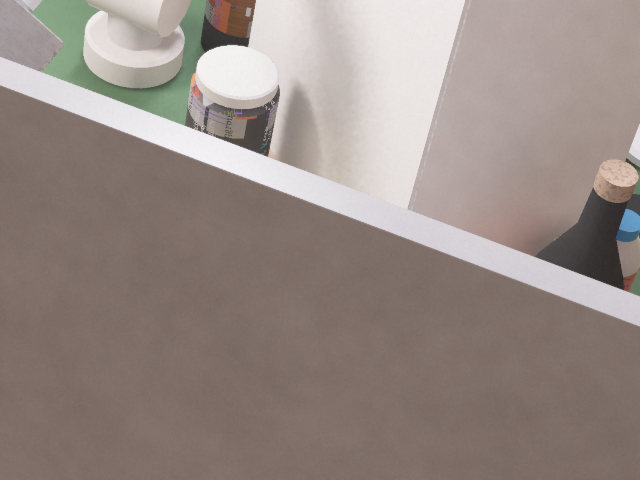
- Between the spot at pixel (482, 202) and the spot at pixel (139, 251), which is further from where the shot was taken?
- The spot at pixel (482, 202)
- Between the spot at pixel (127, 46) and the spot at pixel (394, 197), which is further from where the shot was taken?
- The spot at pixel (127, 46)
- Can you tell how far the spot at pixel (164, 58) is from the camera? Answer in m.
- 1.70 metres
- I need the actual distance from the spot at pixel (139, 251) to the spot at pixel (164, 58), not the on-screen one. Answer in m.
- 0.81 metres
- Where along the depth axis is the spot at pixel (187, 64), counting from the camera? Answer in m.
- 1.75 metres
- Give me the range from the camera to the spot at pixel (175, 49). Answer in m.
- 1.71 metres
